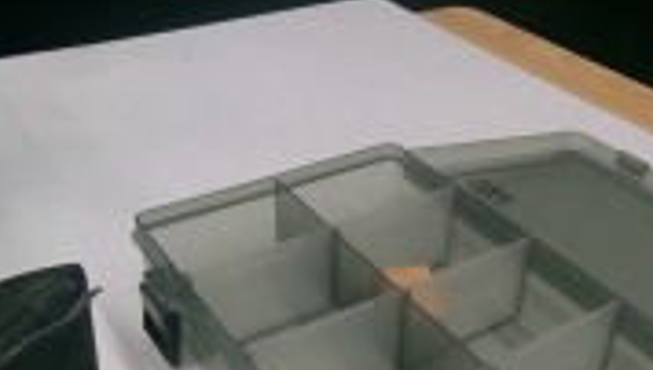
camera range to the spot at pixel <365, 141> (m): 0.48
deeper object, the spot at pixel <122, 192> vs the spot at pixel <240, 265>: spot at pixel <122, 192>
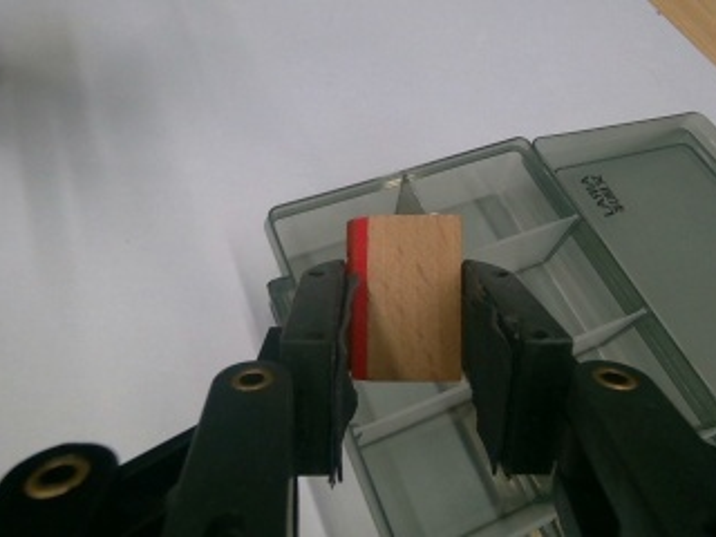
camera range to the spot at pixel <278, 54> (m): 0.31
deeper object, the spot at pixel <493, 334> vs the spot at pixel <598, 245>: spot at pixel <598, 245>
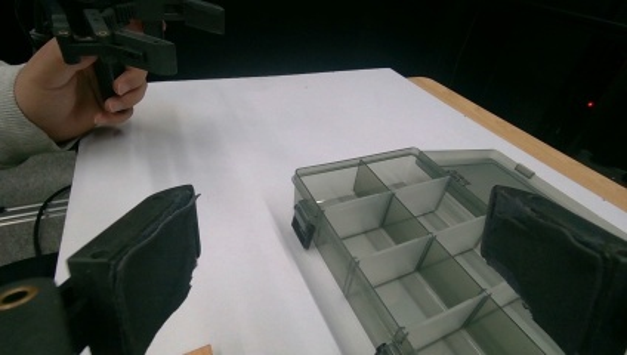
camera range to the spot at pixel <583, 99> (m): 1.20
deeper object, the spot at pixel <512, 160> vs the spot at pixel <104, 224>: spot at pixel <512, 160>
